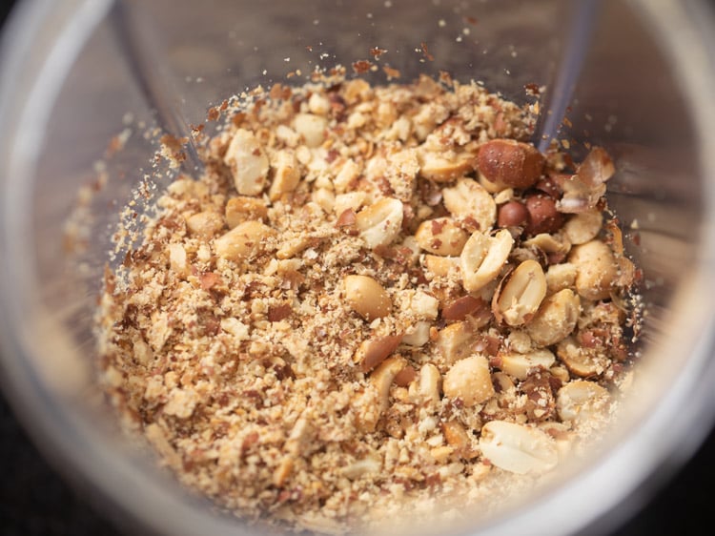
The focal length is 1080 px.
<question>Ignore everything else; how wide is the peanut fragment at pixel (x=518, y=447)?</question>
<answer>It measures about 8 millimeters.</answer>
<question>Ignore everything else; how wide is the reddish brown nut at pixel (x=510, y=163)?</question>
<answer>It measures about 8 millimeters.</answer>
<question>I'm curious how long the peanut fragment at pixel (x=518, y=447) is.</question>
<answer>around 14 millimeters</answer>
